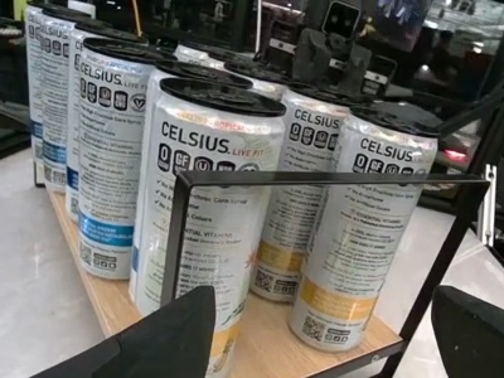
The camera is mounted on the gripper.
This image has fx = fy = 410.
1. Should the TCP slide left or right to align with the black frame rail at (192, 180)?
left
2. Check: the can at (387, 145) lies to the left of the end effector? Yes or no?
no
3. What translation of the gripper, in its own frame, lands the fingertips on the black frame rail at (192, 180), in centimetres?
4.2 left, 2.3 up, 4.3 forward
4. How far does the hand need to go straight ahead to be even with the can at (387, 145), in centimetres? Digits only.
12.1
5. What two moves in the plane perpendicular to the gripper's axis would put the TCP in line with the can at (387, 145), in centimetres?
4.4 right, 2.4 up
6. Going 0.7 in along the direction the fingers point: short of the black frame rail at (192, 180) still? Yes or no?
yes
